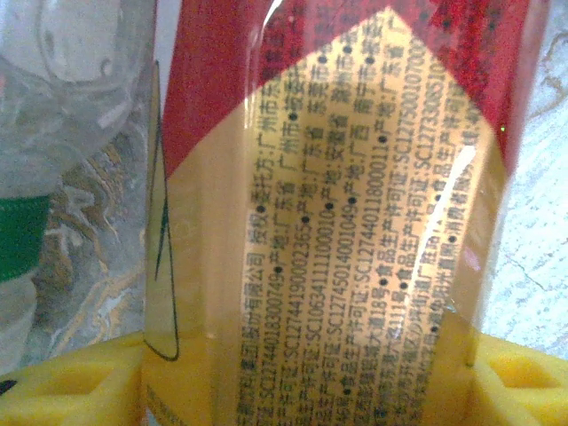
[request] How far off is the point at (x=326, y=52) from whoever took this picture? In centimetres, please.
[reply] 5.3
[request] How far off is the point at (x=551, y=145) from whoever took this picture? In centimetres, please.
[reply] 11.9
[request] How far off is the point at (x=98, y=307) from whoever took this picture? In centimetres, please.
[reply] 10.3
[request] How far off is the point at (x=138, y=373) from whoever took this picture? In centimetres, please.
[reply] 7.3
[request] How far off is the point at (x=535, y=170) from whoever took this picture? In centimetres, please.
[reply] 11.9
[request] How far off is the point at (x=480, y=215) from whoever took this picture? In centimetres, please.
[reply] 5.6
